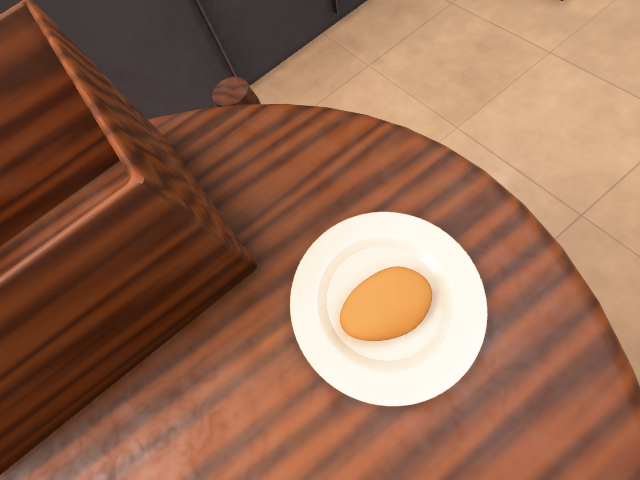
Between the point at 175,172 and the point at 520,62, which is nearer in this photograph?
the point at 175,172

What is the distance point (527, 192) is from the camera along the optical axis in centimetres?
126.7

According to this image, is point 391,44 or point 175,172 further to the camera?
point 391,44

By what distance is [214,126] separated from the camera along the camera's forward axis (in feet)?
2.001

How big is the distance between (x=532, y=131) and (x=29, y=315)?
171.2 centimetres

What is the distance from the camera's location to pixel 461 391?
377 mm

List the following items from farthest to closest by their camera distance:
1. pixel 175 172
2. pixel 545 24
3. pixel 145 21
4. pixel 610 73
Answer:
pixel 545 24 > pixel 610 73 > pixel 145 21 > pixel 175 172

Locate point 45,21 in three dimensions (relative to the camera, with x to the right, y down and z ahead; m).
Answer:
(-0.327, -0.260, 0.365)

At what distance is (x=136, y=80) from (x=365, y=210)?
4.780 ft

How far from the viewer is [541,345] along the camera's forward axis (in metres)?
0.379

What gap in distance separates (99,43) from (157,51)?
0.219m

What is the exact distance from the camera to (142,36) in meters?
1.296

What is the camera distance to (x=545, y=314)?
1.281ft

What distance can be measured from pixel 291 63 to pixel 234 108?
1.393m

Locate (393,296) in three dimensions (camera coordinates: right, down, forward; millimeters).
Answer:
(95, 73, 394)

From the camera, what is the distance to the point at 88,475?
1.370ft

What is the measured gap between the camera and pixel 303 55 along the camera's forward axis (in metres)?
1.791

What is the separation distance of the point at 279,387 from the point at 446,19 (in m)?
2.054

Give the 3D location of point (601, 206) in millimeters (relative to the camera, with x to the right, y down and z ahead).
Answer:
(1098, -131, 1195)

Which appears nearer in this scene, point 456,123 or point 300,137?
point 300,137

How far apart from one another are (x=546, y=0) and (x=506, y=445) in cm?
219.4

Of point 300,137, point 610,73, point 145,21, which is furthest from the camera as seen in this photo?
point 610,73

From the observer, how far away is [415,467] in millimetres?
358
